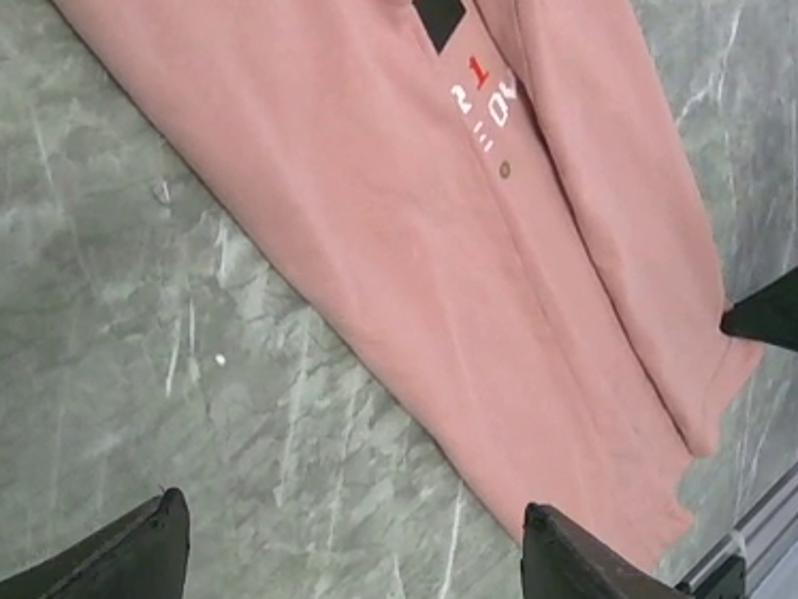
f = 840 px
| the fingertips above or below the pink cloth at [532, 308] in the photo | Below |
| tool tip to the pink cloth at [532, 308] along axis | 8.6in |
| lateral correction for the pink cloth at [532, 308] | Right |
